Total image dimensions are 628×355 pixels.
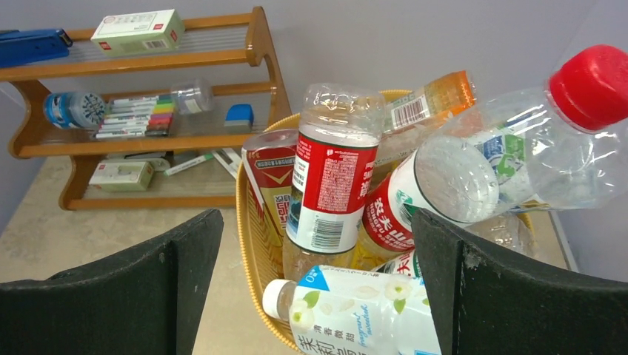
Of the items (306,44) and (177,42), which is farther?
(306,44)

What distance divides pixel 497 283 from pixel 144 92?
680 millimetres

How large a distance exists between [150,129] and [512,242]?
56.1 cm

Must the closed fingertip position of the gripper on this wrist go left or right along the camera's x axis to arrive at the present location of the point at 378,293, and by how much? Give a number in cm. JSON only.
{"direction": "right", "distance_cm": 3.7}

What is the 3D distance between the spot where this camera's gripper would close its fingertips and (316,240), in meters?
0.104

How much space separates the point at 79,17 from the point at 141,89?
0.472 feet

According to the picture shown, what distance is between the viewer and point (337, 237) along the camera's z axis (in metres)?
0.249

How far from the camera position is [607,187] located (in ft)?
0.604

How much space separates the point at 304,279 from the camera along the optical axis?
0.224 meters

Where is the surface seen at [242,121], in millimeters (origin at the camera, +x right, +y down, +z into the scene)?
(-127, -99, 527)

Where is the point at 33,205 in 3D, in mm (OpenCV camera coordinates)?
(-643, 54, 708)

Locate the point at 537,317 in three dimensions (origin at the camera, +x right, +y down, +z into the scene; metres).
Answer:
(0.045, 0.028, 0.065)

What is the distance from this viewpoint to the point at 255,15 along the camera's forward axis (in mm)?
451

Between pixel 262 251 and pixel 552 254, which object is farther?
pixel 552 254

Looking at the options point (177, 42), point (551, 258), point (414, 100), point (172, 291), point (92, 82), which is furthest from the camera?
point (92, 82)

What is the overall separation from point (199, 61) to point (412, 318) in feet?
1.383

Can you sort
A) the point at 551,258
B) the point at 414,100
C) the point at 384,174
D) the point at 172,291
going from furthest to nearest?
1. the point at 551,258
2. the point at 414,100
3. the point at 384,174
4. the point at 172,291

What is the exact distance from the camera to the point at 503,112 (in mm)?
198

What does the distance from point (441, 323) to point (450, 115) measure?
0.194 metres

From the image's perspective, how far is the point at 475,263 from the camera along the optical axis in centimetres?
9.1

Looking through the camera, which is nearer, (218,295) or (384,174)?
(384,174)

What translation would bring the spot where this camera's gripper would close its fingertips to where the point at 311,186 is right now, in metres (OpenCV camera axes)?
(-0.005, -0.012, 0.087)

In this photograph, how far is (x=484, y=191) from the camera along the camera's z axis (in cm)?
20.3

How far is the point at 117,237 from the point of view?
2.112ft

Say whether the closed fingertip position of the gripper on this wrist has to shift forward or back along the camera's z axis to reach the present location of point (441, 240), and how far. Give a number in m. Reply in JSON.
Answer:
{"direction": "back", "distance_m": 0.034}

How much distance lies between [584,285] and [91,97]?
0.700m

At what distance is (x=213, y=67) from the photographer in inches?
22.12
